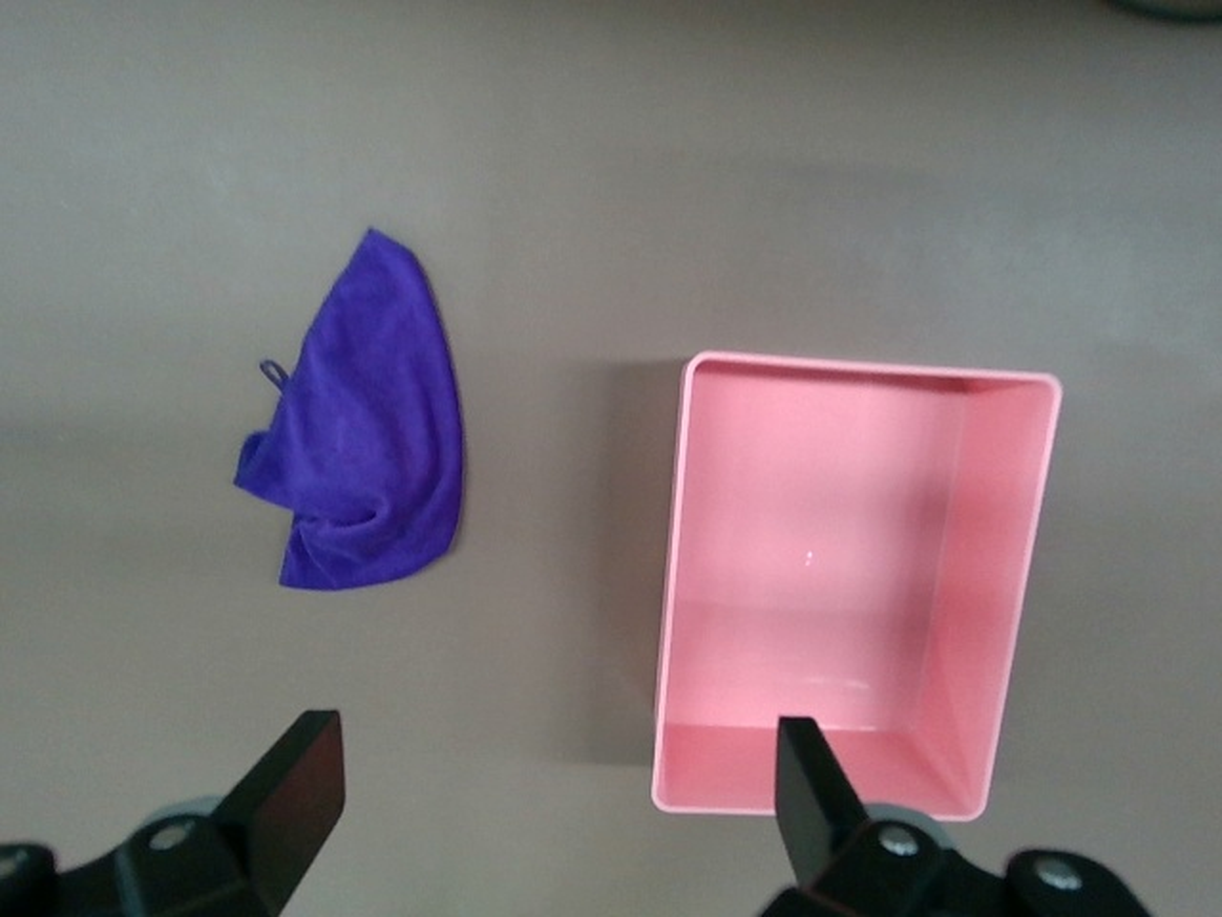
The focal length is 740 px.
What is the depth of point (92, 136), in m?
0.51
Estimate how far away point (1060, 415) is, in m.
0.57
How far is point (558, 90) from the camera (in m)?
0.51
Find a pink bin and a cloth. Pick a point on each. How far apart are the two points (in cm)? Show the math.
Pink bin: at (854, 514), depth ≈ 57.7 cm
Cloth: at (358, 453), depth ≈ 54.2 cm
Difference across the image ≈ 37.9 cm
Depth difference = 57.7 − 54.2 = 3.5 cm
Distance = √(difference across the image² + depth difference²) = √(37.9² + 3.5²) = 38.1 cm
